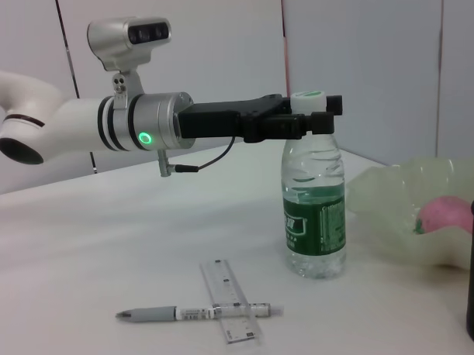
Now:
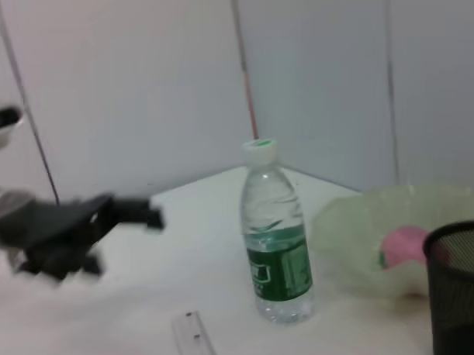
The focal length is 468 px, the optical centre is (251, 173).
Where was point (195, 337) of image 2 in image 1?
[224, 281]
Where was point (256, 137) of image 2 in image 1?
hidden
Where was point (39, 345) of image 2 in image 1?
[73, 276]
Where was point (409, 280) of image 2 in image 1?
[447, 247]
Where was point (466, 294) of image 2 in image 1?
out of view
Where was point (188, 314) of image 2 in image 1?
[218, 261]
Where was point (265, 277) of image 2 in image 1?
[300, 230]
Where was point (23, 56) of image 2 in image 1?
[72, 0]
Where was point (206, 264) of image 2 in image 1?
[237, 219]
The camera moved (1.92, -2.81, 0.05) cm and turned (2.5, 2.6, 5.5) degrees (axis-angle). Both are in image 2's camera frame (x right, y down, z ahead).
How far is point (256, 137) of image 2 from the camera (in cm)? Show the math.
In image 1: hidden, so can't triangulate
Estimated depth: about 98.9 cm
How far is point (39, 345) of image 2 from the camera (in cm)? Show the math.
In image 1: (73, 276)
Lens distortion: small
Corrected for the turn = (73, 276) rotated by (-2.5, -2.6, -5.5) degrees = (58, 318)
Shift in y = 318 - 345 = -27 px
Pixels from centre = 318 - 173 = 145 px
Depth = (focal length * move down - pixels from centre * move ahead) / shift = (468 * (-2.81) - 145 * 0.05) / (-27) = (-1315.08 - 7.25) / (-27) = -1322.33 / (-27) = 49.0 cm
